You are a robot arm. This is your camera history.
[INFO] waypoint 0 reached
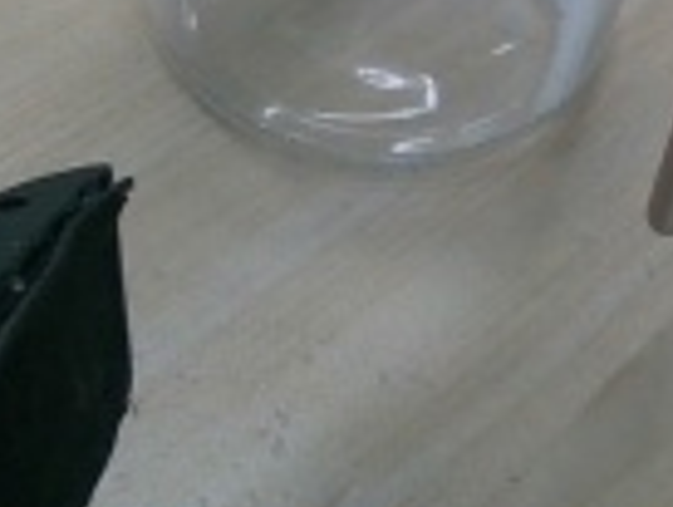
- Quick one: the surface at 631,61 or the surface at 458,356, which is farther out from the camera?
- I think the surface at 631,61.
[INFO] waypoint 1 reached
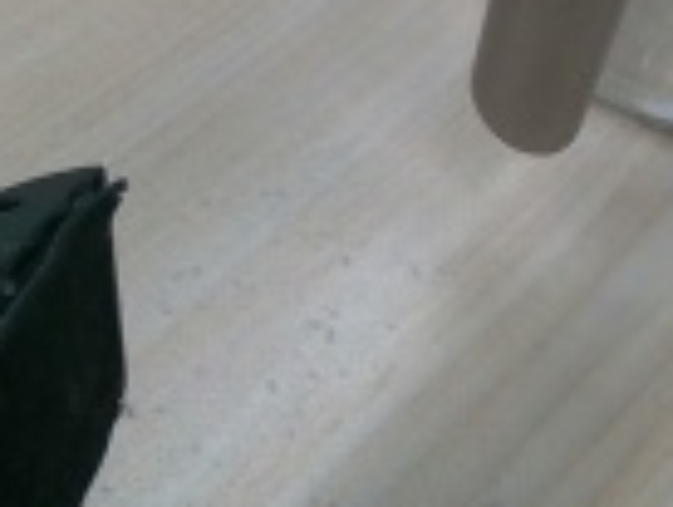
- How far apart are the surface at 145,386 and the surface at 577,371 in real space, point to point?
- roughly 6.1 cm
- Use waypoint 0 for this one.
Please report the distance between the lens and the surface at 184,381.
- Estimated at 14.4 cm.
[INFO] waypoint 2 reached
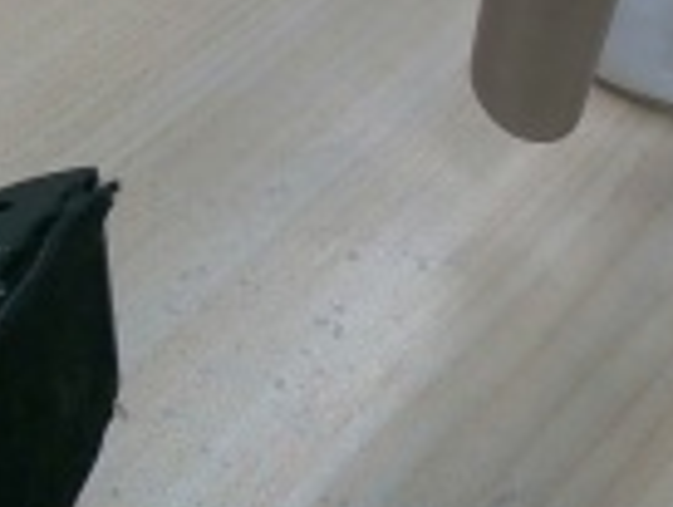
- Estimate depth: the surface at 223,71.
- That's 18.2 cm.
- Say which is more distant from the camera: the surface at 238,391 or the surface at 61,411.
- The surface at 238,391 is further away.
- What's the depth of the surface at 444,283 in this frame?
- It's 16.0 cm away.
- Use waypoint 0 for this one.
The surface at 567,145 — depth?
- Roughly 16.7 cm from the viewpoint.
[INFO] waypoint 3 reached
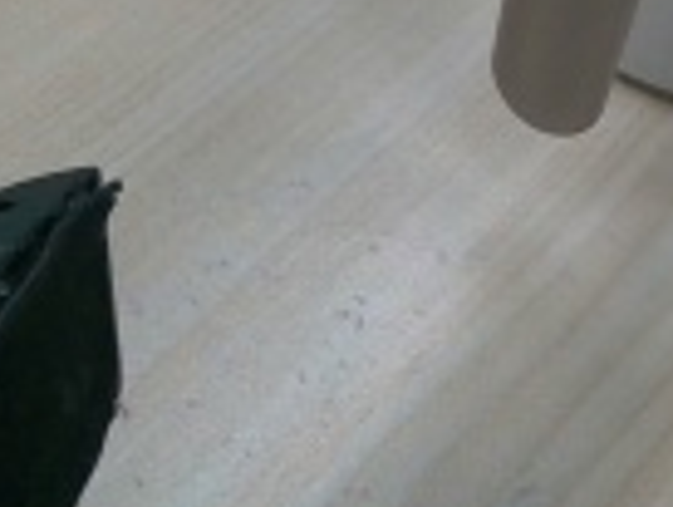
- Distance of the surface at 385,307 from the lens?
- 15.7 cm from the camera.
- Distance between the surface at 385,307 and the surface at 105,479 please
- ~4.5 cm
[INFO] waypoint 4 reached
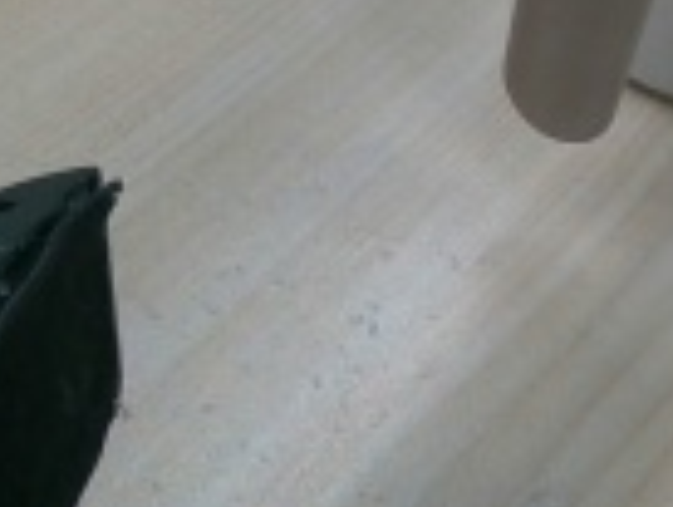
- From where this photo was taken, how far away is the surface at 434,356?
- The camera is 15.5 cm from the surface at 434,356.
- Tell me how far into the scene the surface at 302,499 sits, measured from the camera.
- It's 14.4 cm away.
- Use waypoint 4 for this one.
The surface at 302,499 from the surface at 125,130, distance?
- The distance is about 6.9 cm.
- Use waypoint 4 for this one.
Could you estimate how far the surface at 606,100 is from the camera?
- Roughly 14.1 cm from the viewpoint.
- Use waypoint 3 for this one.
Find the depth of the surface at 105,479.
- That's 14.4 cm.
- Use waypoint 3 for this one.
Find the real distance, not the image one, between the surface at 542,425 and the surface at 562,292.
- It's about 2.1 cm.
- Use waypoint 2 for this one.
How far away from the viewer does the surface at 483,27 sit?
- Around 13.7 cm.
